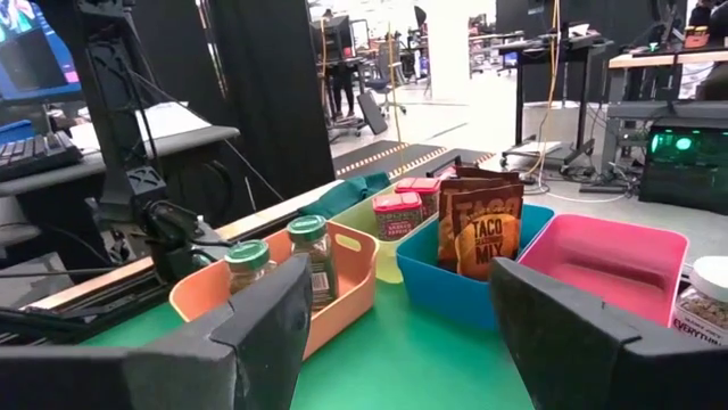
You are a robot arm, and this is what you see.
* **the spot at (423, 107) farther than the spot at (333, 34) by:** 1266 mm
* **the spot at (360, 185) camera depth:** 626 mm
* **sensor-to-spot at (251, 365) distance:** 66 mm
* **deeper object, the spot at (27, 125) vs the spot at (494, 109):** The spot at (494, 109)
